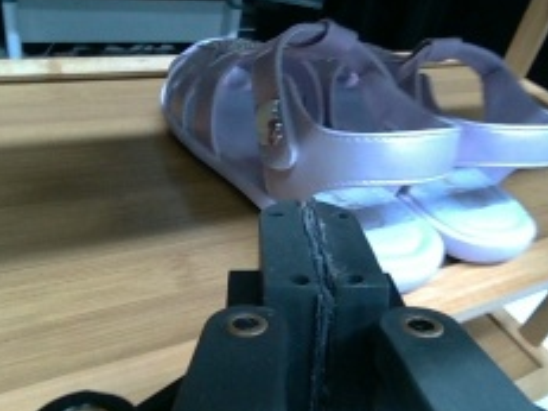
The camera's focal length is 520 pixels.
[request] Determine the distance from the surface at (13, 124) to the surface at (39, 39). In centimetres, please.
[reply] 163.5 centimetres
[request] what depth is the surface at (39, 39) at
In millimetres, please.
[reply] 1656 millimetres
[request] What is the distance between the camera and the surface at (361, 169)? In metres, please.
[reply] 0.167 metres
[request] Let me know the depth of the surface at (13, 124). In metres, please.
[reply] 0.238 metres
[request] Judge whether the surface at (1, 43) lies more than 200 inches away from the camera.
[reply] no
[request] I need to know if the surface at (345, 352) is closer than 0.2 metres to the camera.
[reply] yes
